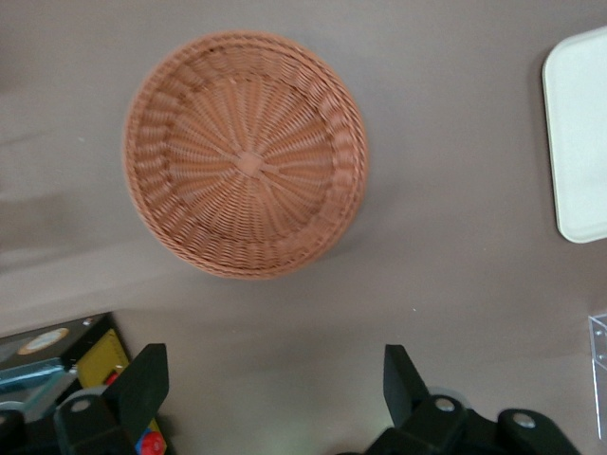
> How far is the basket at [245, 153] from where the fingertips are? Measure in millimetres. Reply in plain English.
Approximately 356mm.
